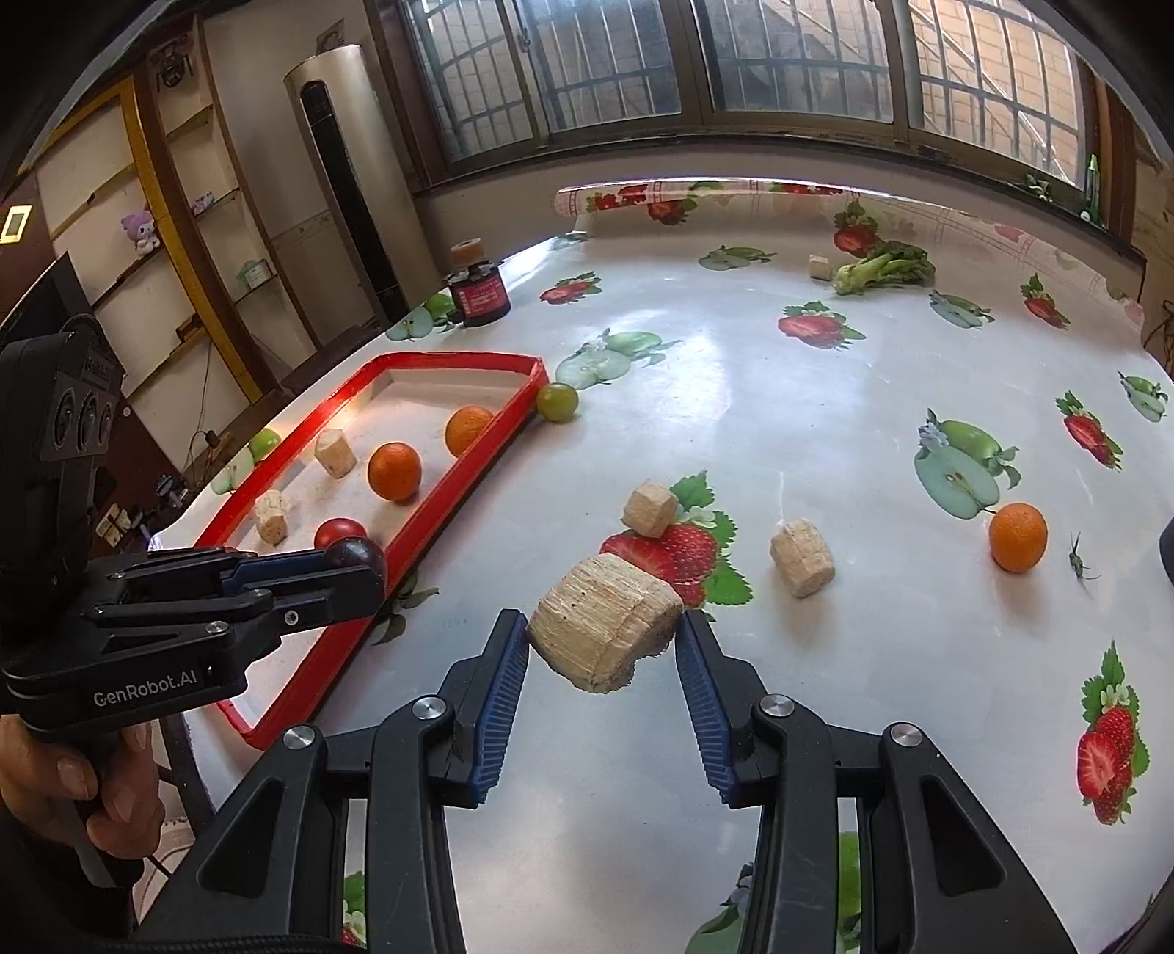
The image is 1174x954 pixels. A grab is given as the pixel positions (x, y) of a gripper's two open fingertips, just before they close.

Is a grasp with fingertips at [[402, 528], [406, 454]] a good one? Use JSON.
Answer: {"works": true}

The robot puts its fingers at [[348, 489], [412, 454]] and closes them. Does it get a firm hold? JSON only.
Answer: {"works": false, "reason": "misses"}

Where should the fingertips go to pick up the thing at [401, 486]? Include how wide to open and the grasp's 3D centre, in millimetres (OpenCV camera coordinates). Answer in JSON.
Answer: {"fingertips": [[373, 496], [436, 484]], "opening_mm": 50, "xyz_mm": [-125, -9, 270]}

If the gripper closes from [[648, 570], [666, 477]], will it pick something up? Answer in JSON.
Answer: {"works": true}

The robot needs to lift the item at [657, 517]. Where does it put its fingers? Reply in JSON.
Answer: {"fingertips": [[619, 503], [685, 538]]}

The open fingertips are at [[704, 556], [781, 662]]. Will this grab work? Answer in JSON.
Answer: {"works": false, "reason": "misses"}

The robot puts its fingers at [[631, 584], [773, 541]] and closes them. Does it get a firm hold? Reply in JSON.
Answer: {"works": false, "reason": "finger_hits_object"}

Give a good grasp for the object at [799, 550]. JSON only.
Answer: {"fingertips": [[756, 586], [836, 551]]}

